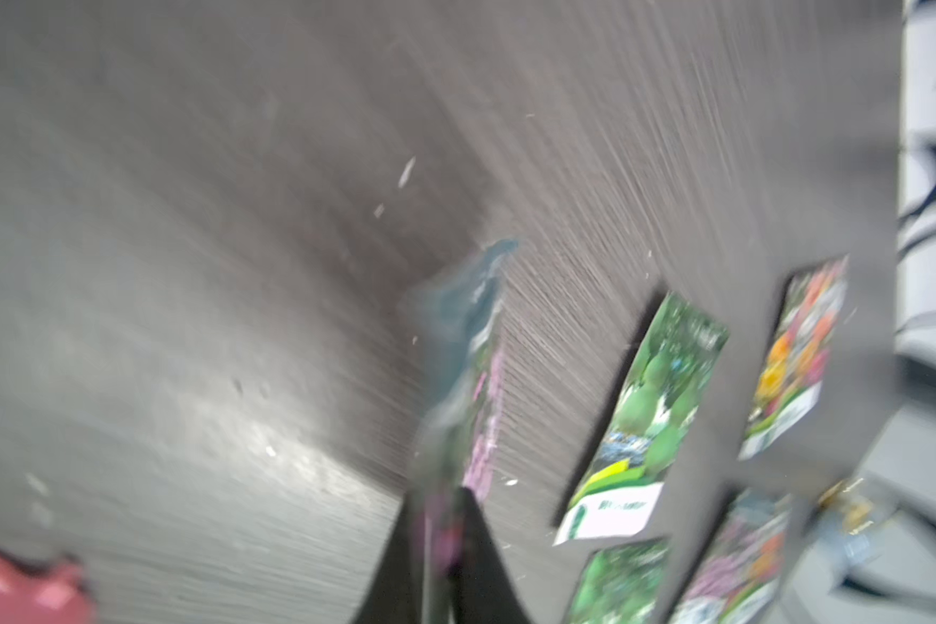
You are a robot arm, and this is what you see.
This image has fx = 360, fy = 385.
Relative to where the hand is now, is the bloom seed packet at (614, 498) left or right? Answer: From what I can see, right.
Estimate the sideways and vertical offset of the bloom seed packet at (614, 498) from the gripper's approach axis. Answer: Go 5.2 inches to the right and 5.7 inches down.
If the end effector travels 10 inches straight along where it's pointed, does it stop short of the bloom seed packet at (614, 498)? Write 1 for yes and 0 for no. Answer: 0
